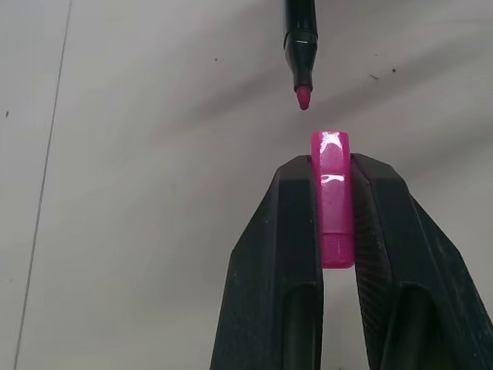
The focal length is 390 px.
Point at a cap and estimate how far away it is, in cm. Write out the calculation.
Position in the image: (331, 195)
Endpoints: (328, 132), (341, 268)
Size in the image = √((341 − 328)² + (268 − 132)²) = 137 px
Real size ≈ 3.3 cm
Distance = focal length × real size / size in the image = 390 × 3.3 / 137 = 9.4 cm
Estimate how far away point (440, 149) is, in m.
0.159
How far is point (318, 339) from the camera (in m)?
0.063
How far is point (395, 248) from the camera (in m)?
0.063
